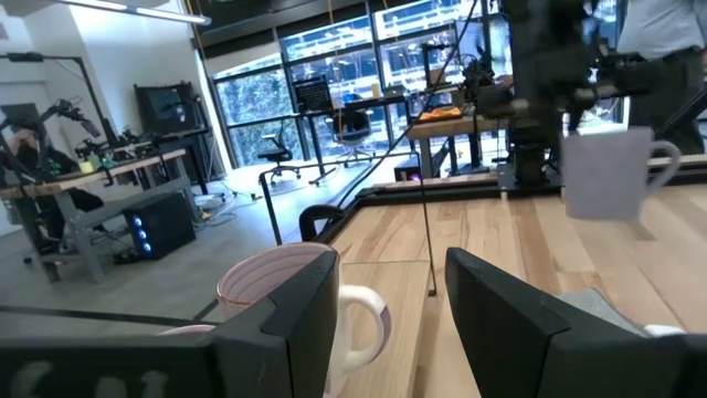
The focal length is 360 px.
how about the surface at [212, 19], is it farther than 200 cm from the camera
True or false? True
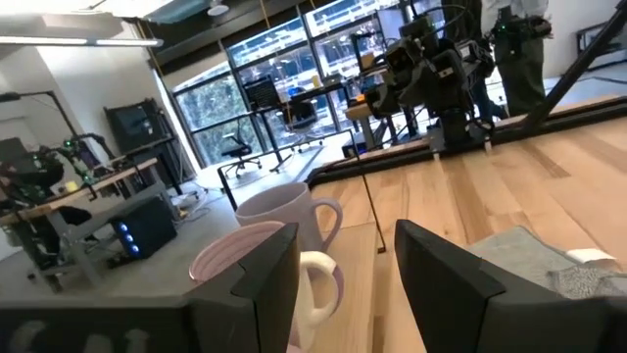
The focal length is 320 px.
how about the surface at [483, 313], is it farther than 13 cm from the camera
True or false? False
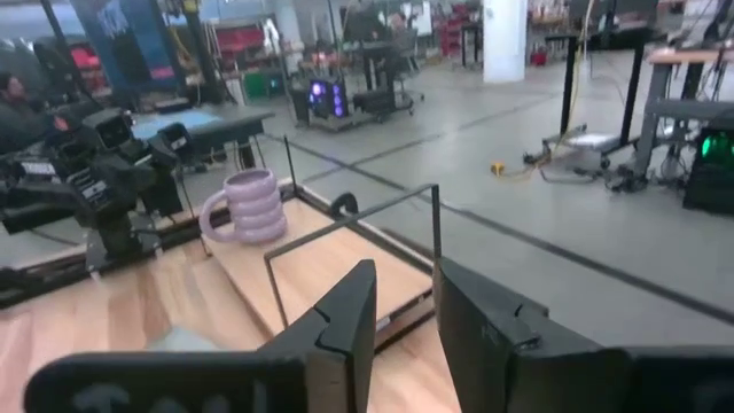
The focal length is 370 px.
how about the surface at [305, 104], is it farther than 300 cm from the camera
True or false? True
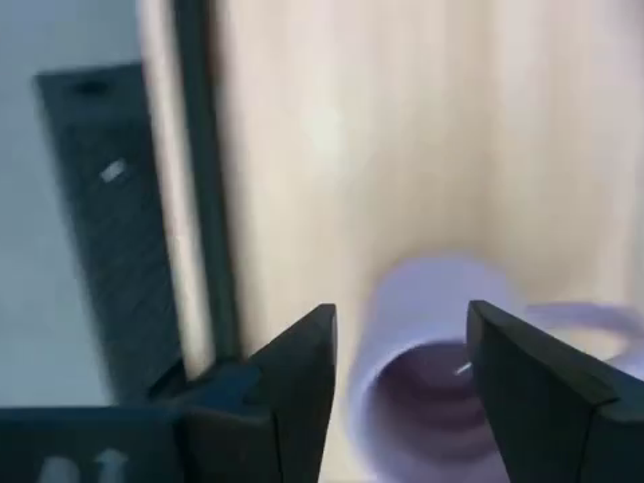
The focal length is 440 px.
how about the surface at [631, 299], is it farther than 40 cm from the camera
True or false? False
